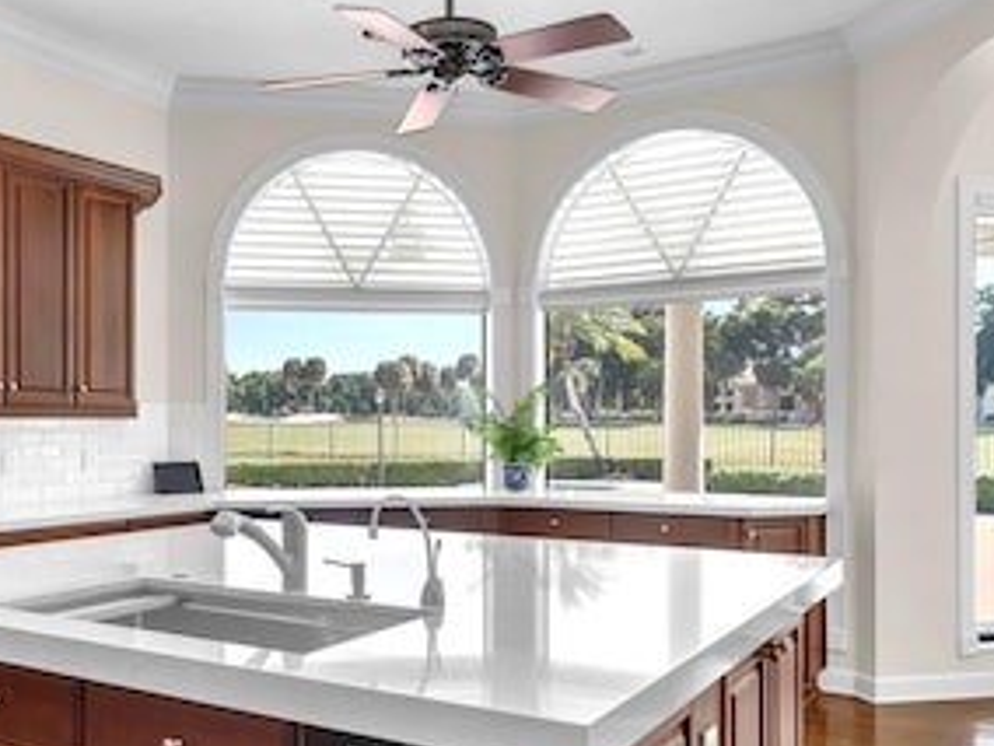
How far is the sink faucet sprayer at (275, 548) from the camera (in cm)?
242.2
